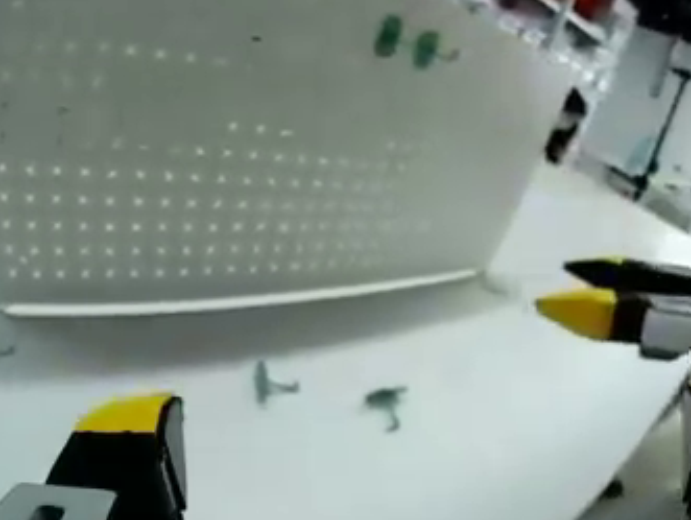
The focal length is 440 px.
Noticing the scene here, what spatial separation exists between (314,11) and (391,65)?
0.345 ft

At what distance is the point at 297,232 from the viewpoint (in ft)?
1.568

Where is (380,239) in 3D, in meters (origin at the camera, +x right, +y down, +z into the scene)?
(0.044, -0.026, 0.552)

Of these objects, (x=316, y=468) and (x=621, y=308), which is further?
(x=316, y=468)

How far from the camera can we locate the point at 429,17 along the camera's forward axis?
0.392 meters

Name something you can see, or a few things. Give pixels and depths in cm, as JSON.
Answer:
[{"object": "white perforated mounting plate", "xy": [213, 97], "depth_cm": 34.6}, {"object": "white table", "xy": [443, 483], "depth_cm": 35.7}]

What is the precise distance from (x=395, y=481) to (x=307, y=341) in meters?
0.183

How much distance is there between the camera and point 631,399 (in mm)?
505

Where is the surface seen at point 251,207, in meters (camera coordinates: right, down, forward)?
(-0.093, -0.049, 0.431)

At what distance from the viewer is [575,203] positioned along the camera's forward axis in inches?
52.99

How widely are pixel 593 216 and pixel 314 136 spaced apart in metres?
1.209

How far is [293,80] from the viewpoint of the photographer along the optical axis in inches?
14.63

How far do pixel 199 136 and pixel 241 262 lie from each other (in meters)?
0.149

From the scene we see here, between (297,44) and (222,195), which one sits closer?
(297,44)

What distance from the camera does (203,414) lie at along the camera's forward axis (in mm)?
358

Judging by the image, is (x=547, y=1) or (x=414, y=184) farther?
(x=547, y=1)

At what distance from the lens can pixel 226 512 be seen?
0.939 feet

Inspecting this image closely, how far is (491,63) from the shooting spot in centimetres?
46.8
